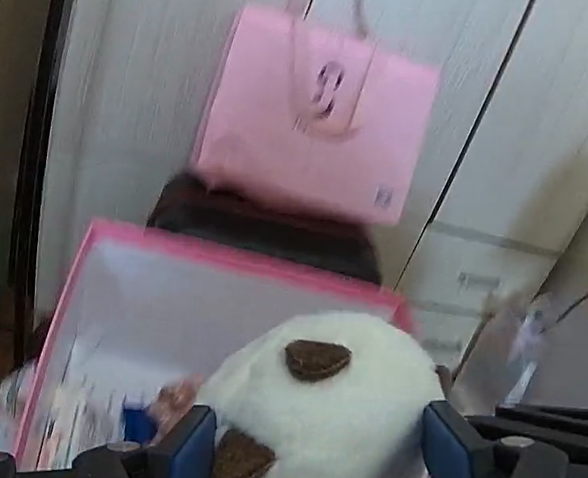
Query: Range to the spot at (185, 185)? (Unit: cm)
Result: Approximately 92.4 cm.
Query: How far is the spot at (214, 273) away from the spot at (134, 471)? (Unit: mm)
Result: My estimate is 261 mm.
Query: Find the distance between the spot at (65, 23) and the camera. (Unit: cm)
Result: The camera is 87.2 cm from the spot at (65, 23).
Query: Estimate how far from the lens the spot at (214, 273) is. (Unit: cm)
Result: I'd say 36.3 cm.
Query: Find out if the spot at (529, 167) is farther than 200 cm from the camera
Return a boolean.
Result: False
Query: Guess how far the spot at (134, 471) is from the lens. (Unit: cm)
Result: 10.3 cm or so.
